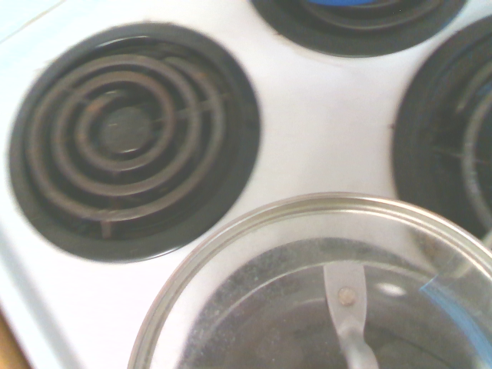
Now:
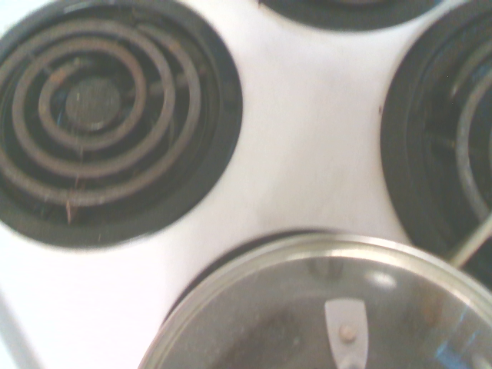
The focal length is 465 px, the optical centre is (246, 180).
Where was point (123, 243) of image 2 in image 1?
[155, 256]
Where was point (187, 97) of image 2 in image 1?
[211, 121]
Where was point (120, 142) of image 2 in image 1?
[150, 164]
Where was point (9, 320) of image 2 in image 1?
[52, 330]
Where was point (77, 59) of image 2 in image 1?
[110, 91]
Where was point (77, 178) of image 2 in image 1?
[112, 197]
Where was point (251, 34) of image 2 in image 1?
[269, 62]
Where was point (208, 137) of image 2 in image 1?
[231, 157]
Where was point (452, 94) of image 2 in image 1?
[458, 109]
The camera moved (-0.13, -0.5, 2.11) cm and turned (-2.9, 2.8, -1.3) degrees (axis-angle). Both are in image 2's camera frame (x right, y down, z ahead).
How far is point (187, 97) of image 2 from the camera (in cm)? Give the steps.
In image 1: (211, 121)
Lens distortion: small
Without the rotation = (211, 121) rotated by (2.9, -2.8, 1.3) degrees = (189, 96)
Parallax in x = 189 - 187 = 2 px, too small to triangulate
Depth ≈ 29.9 cm
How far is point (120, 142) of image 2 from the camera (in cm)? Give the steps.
In image 1: (150, 164)
Lens distortion: small
Without the rotation = (150, 164) rotated by (2.9, -2.8, 1.3) degrees = (126, 138)
Parallax in x = 126 - 120 = 6 px, too small to triangulate
Depth ≈ 28.5 cm
